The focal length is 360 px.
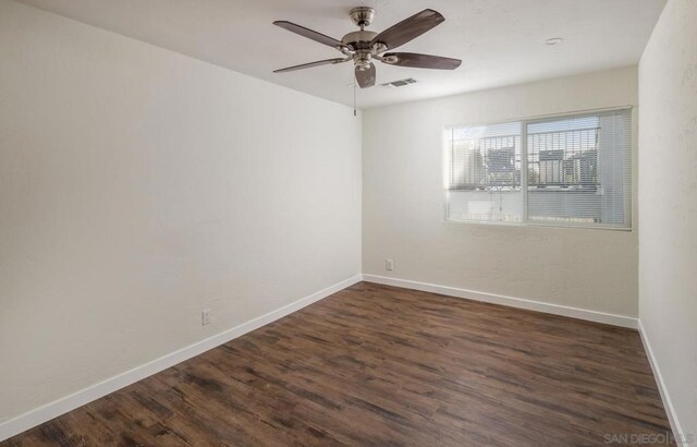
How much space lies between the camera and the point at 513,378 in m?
2.56

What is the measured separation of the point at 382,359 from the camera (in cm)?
289

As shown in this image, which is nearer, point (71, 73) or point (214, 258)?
point (71, 73)

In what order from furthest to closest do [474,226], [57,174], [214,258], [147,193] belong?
[474,226] > [214,258] > [147,193] > [57,174]

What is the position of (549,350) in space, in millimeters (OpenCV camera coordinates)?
(1691, 1068, 2996)

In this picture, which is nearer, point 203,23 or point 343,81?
point 203,23

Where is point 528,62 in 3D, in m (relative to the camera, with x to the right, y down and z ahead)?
(1.59, -1.42, 3.14)

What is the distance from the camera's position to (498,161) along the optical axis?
4.14m

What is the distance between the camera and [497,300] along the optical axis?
4160mm

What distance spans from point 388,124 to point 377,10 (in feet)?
8.97

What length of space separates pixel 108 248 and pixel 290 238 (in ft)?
5.96

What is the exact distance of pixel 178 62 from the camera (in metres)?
2.80

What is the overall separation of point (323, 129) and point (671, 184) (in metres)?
3.32

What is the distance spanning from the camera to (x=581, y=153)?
143 inches

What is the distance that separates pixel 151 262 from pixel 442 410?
229cm

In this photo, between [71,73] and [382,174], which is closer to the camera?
[71,73]

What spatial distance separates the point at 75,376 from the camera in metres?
2.30

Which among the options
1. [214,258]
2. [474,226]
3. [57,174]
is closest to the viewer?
[57,174]

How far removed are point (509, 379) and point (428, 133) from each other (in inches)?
119

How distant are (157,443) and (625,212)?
13.8ft

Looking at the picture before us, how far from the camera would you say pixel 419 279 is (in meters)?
4.74

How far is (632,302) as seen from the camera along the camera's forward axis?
3402mm

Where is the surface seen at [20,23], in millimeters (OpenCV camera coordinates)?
(-1862, -1134, 2020)
